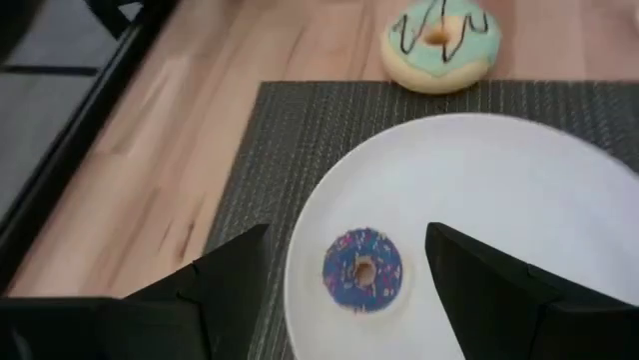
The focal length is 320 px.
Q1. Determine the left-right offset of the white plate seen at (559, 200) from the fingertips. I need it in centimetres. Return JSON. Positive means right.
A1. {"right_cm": 12.6}

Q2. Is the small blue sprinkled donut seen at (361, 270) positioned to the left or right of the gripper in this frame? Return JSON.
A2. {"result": "right"}

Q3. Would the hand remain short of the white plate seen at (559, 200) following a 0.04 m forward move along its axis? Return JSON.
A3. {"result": true}

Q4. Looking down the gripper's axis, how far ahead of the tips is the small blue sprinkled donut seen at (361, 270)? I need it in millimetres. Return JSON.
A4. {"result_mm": 53}

